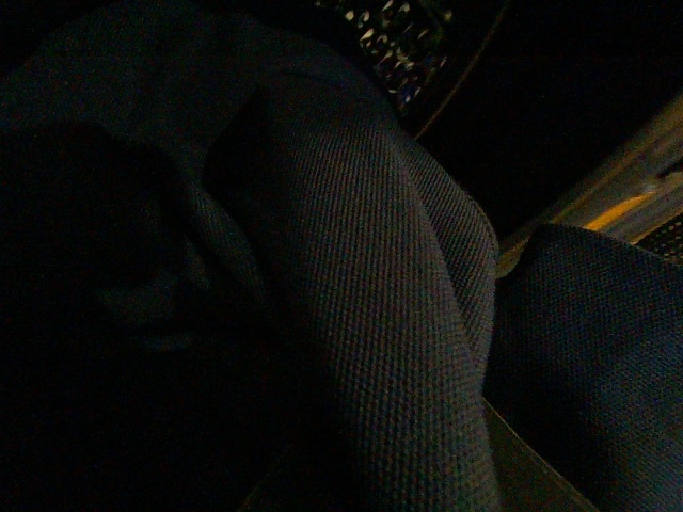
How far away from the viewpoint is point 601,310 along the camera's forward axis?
92mm

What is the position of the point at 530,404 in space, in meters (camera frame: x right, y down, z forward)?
(0.040, 0.030, 0.090)

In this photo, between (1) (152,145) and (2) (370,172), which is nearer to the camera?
(2) (370,172)

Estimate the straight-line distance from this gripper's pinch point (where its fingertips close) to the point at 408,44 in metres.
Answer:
0.477

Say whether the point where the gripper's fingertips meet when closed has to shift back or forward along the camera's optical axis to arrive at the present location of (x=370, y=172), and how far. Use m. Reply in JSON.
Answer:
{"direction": "back", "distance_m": 0.027}

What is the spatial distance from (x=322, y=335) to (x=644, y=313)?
0.072m

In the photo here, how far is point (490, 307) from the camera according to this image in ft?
0.254

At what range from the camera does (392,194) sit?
0.240 feet

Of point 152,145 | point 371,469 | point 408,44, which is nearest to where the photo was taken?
point 371,469

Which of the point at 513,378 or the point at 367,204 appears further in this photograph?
the point at 513,378

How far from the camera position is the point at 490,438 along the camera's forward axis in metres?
0.067

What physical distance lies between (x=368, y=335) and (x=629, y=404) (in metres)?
0.060

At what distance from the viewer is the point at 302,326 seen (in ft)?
0.213

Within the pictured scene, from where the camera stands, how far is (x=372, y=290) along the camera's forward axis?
63 millimetres

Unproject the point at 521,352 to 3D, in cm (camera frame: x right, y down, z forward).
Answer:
(4.0, 2.0, 9.4)

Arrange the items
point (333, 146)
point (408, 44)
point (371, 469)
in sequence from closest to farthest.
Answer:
1. point (371, 469)
2. point (333, 146)
3. point (408, 44)

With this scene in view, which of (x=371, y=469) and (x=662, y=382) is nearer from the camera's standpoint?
(x=371, y=469)

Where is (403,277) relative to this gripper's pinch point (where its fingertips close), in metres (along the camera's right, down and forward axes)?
(-0.001, -0.016, -0.037)

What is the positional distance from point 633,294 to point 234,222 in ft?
0.285

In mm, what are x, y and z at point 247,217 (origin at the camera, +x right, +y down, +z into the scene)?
(-19, -9, 85)

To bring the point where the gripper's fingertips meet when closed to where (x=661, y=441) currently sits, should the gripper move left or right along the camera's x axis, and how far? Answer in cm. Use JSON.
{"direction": "right", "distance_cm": 5.0}

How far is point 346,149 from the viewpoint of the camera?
0.078 metres

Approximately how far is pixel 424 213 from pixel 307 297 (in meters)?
0.026

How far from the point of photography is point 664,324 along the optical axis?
87 millimetres

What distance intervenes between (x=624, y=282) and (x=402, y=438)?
0.068 metres

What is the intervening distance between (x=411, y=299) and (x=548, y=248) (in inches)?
2.14

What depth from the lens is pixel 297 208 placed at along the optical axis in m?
0.073
